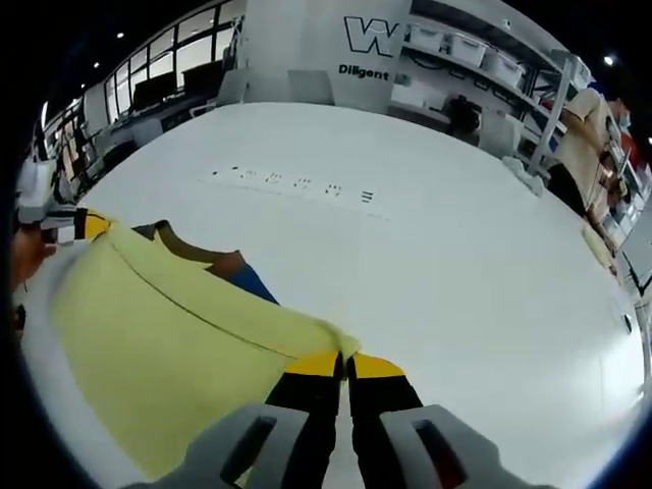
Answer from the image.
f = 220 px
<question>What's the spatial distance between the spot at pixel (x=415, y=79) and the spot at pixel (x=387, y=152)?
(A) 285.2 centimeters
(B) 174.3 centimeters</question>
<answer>B</answer>
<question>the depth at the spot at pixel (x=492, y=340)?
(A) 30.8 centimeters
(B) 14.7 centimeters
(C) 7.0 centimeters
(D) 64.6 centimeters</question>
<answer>B</answer>
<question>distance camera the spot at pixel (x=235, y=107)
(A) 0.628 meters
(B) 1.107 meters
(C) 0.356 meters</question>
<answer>A</answer>
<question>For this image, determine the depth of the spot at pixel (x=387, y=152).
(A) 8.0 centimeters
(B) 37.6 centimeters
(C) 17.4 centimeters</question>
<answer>B</answer>
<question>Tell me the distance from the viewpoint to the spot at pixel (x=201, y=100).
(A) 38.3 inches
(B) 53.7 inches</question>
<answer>B</answer>
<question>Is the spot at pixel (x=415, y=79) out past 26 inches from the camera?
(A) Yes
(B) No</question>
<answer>A</answer>
